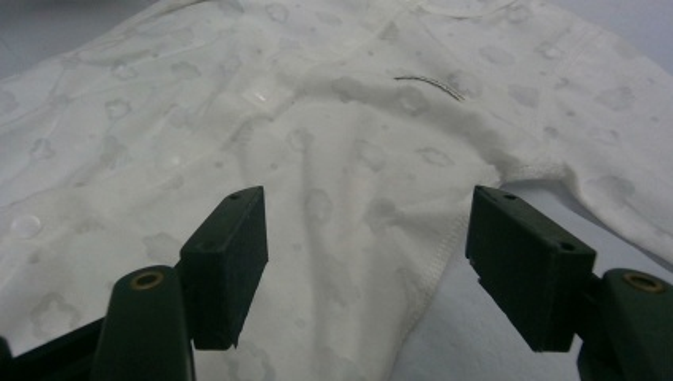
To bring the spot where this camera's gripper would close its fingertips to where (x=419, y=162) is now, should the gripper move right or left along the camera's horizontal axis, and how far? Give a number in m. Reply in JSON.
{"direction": "right", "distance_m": 0.030}

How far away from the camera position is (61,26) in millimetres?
236

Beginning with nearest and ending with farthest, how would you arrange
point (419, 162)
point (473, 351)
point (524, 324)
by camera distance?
point (524, 324) → point (473, 351) → point (419, 162)

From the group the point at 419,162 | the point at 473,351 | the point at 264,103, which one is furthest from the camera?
the point at 264,103

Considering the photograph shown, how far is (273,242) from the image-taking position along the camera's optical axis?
0.14 metres

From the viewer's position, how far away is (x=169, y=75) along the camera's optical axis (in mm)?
198

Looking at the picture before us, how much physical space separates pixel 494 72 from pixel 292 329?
0.17 metres

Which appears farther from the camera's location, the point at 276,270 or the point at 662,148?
the point at 662,148

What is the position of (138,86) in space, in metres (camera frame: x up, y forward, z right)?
(0.059, 0.192, -0.110)

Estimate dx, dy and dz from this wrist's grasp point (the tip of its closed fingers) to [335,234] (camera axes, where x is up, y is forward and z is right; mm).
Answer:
(-9, 25, -9)

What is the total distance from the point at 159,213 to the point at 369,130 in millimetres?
103

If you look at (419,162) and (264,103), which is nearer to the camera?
(419,162)

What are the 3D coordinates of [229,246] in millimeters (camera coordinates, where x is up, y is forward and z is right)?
(-11, 71, -22)

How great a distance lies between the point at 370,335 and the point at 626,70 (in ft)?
0.67

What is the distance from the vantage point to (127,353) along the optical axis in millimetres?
49

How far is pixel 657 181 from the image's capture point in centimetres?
15.1

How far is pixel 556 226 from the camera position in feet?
0.25

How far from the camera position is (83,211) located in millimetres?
139

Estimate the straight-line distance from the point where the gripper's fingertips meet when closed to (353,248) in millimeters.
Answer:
27

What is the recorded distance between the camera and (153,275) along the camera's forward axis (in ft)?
0.22

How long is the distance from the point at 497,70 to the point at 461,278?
0.416ft

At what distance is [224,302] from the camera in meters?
0.07

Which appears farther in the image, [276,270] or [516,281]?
[276,270]

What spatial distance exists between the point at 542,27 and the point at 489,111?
9.8 cm

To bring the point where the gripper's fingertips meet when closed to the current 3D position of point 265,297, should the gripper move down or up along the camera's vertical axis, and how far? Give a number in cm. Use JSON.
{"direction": "down", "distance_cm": 3.1}

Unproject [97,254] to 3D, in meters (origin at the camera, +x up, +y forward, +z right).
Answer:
(-0.025, 0.133, -0.092)

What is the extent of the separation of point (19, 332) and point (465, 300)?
0.518ft
